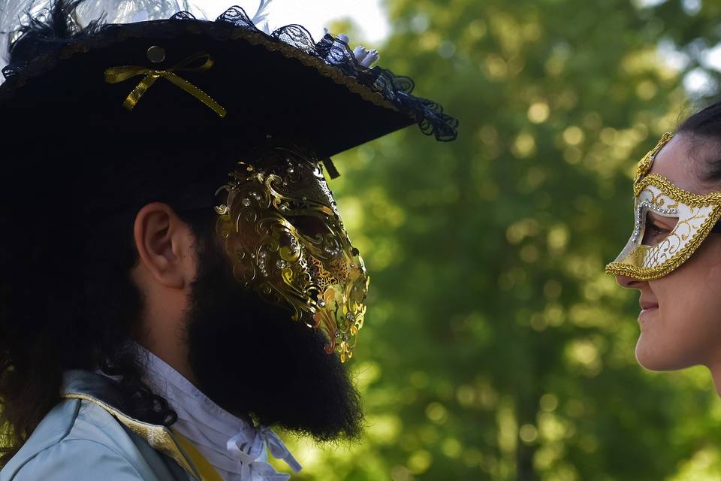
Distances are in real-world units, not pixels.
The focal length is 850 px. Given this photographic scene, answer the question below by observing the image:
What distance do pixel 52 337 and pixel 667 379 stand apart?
996 cm

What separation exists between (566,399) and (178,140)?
9.53 m

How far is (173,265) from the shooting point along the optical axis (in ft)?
9.45

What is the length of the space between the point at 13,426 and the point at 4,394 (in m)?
0.15

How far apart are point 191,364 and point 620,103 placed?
9179mm

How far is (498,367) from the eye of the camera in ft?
36.3

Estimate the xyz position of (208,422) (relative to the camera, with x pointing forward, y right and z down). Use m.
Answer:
(2.84, -0.51, 0.61)

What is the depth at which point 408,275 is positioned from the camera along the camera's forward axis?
1148 cm

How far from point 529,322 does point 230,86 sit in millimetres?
8915

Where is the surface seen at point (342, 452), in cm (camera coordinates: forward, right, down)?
(1365, -29, 339)

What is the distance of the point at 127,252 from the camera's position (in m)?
2.84

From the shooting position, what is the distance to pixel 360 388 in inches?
417

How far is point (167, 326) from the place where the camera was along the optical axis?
2.88m

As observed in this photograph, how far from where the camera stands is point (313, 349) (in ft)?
10.3

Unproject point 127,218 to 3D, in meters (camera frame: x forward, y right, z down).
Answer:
(2.83, -0.77, -0.07)

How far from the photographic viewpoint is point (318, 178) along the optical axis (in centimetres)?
310

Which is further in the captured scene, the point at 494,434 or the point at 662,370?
the point at 494,434

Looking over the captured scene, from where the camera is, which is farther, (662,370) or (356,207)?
(356,207)

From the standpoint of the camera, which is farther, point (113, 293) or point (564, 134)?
point (564, 134)

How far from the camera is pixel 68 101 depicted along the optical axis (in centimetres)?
272

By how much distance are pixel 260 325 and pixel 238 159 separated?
1.91 feet
